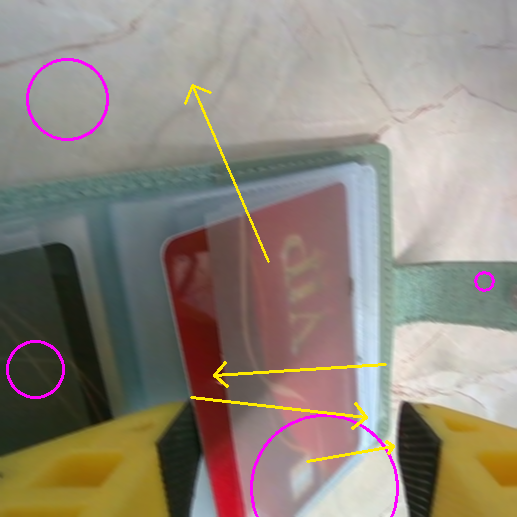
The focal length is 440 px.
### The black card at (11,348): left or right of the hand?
Confirmed: left.

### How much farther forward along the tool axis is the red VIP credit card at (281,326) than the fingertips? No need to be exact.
2 cm or so.

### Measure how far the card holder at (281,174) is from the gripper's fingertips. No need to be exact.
6 cm away.

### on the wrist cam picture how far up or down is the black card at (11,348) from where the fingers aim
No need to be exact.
Looks like 2 cm up.

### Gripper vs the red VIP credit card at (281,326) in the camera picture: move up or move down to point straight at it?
Shift up, then it points at the red VIP credit card at (281,326).

